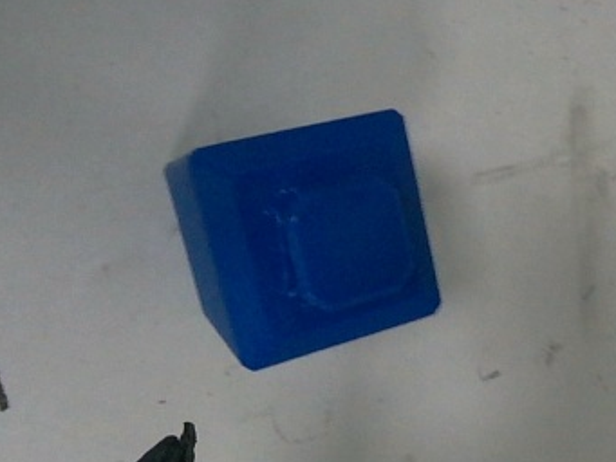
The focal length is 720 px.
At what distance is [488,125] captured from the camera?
23.4 centimetres

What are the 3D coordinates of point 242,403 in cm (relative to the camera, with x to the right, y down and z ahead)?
(-1.9, 5.2, 21.7)

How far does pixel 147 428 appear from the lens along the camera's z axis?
0.210 meters

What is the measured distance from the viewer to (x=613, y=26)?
9.67 inches

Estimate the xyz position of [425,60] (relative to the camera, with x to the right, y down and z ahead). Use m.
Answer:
(0.037, -0.054, 0.227)

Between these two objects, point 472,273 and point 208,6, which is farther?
point 472,273

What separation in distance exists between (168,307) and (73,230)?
1.30 inches

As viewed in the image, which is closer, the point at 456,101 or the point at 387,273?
the point at 387,273

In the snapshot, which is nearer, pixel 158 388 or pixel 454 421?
pixel 158 388

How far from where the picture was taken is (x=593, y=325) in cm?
25.0

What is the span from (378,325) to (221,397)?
0.083 m

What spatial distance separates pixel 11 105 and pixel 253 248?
0.094m

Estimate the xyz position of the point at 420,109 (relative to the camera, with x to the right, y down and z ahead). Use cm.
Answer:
(3.6, -3.8, 22.8)

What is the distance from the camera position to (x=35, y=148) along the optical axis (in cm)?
19.9

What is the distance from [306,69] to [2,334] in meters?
0.111

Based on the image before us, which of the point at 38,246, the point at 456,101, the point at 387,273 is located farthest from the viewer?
the point at 456,101

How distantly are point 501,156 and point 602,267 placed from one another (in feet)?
0.192

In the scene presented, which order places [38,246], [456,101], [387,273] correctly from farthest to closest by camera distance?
[456,101], [38,246], [387,273]

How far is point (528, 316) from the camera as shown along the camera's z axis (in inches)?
9.56

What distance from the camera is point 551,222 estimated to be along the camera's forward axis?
0.243 meters

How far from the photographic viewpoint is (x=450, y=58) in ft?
0.753

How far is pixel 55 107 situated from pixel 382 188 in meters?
0.106

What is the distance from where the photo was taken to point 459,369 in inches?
9.31
